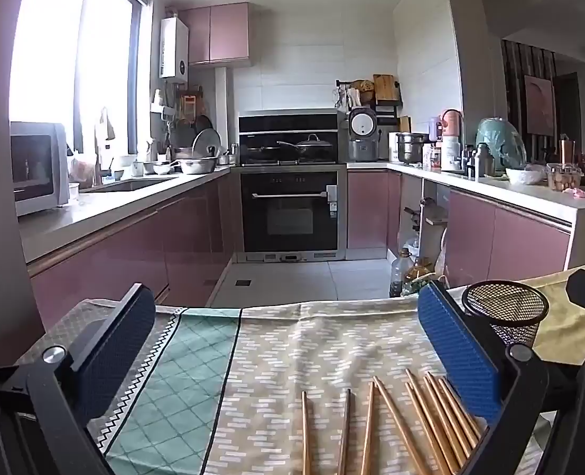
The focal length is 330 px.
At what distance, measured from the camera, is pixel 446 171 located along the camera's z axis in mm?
1697

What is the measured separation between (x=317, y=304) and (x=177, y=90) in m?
2.714

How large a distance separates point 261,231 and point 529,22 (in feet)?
11.505

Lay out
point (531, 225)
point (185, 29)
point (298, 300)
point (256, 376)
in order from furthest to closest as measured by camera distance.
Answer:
point (185, 29)
point (298, 300)
point (531, 225)
point (256, 376)

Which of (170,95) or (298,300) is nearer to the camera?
(298,300)

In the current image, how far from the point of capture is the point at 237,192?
8.227 ft

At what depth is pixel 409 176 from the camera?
206.6 cm

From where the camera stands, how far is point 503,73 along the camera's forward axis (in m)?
2.710

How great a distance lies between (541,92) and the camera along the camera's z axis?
2708 mm

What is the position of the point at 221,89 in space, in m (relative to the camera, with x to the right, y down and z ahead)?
(-0.662, -1.352, 2.738)

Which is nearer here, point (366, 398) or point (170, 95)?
point (366, 398)

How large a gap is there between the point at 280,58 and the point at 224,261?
1.913 meters

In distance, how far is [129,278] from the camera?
2.979 ft

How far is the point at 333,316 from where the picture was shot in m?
0.431

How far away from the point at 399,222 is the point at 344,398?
2.175m

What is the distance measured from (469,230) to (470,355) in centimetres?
139.6

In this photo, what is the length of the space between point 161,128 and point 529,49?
4.137m

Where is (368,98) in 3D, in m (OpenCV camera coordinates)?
(0.714, -1.267, 2.754)

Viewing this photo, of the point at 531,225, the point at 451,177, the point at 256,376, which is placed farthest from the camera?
the point at 451,177

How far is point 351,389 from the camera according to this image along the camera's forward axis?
11.79 inches

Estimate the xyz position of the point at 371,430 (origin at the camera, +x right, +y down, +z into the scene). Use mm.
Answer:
(69, 171, 243)

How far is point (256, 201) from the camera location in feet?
8.304

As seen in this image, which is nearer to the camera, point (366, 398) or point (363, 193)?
point (366, 398)
